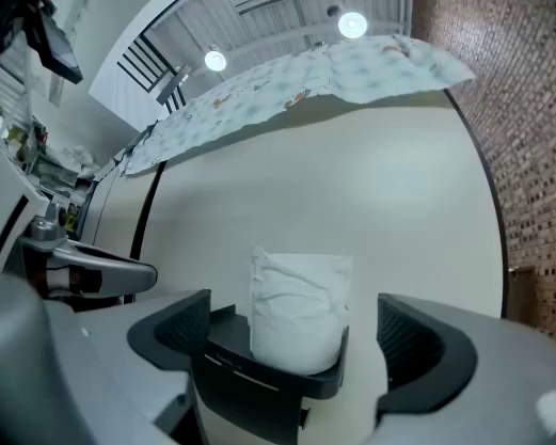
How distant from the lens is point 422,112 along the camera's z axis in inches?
7.03

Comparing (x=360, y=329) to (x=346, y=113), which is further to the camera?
(x=346, y=113)

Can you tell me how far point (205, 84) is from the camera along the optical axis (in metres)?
2.697

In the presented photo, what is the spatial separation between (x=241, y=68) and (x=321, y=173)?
3.714 m

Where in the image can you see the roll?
[299, 303]

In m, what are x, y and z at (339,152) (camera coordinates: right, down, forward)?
(0.099, -0.114, 0.233)

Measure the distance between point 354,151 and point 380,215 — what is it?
0.111m

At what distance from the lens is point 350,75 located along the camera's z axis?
259 millimetres

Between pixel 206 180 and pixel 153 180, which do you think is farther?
pixel 153 180

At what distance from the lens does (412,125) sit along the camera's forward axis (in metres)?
0.184

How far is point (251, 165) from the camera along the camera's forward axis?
12.30 inches

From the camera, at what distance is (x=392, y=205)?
0.587 ft

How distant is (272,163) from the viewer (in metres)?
0.288

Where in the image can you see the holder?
(258, 384)

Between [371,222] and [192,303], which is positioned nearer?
[192,303]

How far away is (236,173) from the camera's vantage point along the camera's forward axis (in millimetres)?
326

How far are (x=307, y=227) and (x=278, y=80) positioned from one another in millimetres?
421

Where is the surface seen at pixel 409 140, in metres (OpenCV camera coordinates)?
(0.201, -0.125, 0.183)

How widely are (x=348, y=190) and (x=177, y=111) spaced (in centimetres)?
93.0
